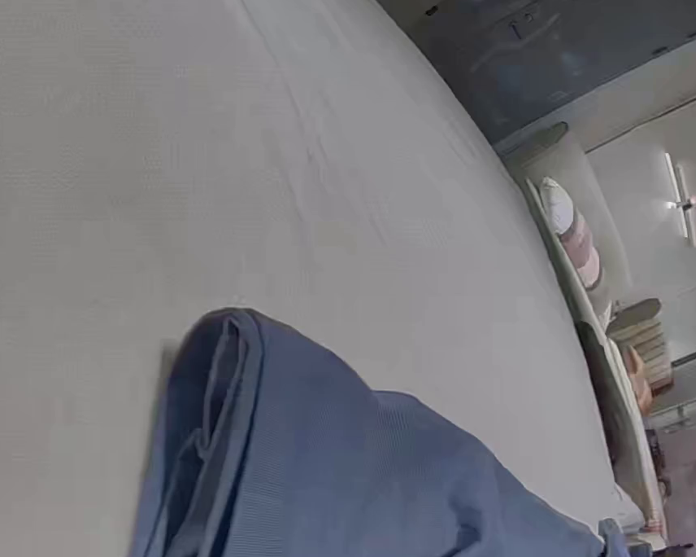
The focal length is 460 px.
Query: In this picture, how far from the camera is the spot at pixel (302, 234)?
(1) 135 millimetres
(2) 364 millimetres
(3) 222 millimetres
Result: 3
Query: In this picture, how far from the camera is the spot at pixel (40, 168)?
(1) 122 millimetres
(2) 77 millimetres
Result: 1
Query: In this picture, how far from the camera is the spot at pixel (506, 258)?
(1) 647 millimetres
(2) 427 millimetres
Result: 1
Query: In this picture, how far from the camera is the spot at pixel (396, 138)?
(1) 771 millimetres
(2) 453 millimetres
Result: 2
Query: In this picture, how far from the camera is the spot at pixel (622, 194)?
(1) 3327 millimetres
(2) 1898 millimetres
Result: 1
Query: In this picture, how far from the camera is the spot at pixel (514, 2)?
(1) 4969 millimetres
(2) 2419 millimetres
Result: 2
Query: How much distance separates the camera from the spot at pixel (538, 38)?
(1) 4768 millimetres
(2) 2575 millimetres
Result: 2
